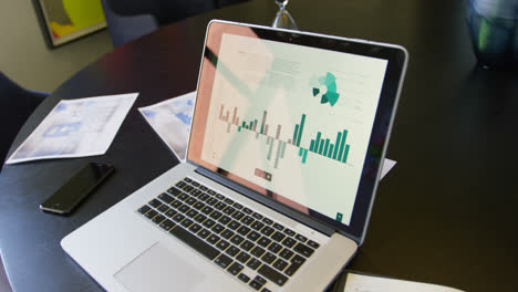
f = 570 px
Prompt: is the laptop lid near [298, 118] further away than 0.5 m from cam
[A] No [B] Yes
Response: [B] Yes

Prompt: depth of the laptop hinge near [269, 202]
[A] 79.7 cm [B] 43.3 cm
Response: [A] 79.7 cm

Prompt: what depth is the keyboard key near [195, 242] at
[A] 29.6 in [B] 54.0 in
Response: [A] 29.6 in

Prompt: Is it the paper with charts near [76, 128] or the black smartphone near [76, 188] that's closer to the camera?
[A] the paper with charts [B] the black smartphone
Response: [B] the black smartphone

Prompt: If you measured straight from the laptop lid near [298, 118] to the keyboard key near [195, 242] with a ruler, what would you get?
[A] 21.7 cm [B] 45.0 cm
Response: [A] 21.7 cm

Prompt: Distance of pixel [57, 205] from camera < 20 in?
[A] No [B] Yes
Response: [A] No

